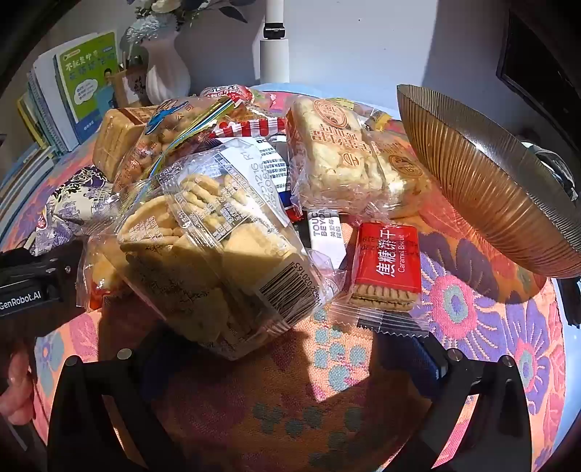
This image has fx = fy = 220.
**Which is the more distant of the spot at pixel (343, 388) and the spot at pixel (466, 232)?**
the spot at pixel (466, 232)

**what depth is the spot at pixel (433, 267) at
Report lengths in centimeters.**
13.3 centimeters

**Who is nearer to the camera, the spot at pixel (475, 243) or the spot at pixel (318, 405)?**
the spot at pixel (318, 405)

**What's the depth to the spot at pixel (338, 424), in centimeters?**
8.3 centimeters

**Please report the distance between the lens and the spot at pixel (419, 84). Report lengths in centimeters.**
28.5 centimeters

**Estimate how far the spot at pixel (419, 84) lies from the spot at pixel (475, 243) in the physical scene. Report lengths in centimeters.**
34.0 centimeters

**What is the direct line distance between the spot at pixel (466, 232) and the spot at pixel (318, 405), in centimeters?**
17.6 centimeters

